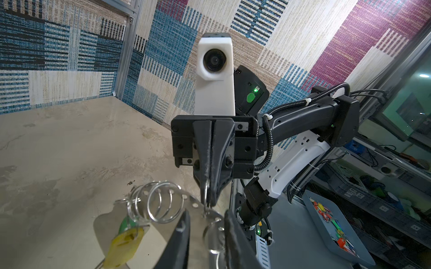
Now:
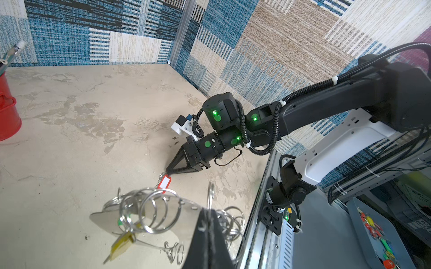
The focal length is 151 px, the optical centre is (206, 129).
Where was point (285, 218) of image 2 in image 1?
[258, 232]
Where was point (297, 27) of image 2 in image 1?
[233, 54]
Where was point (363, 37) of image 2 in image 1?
[283, 61]
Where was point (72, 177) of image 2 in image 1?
out of view
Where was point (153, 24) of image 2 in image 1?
[89, 57]
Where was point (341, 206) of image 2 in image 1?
[298, 200]
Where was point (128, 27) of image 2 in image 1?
[54, 63]
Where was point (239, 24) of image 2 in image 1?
[183, 53]
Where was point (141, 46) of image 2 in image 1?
[76, 82]
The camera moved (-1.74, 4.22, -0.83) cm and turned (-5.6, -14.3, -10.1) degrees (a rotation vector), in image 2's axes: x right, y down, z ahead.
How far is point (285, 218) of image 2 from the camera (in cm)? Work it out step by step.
In image 1: (258, 232)
Lens distortion: small, but non-square pixels can throw off triangulation
Depth ≈ 48.2 cm
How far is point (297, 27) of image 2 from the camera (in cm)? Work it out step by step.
In image 1: (233, 54)
Lens distortion: small, but non-square pixels can throw off triangulation
Depth ≈ 57.3 cm
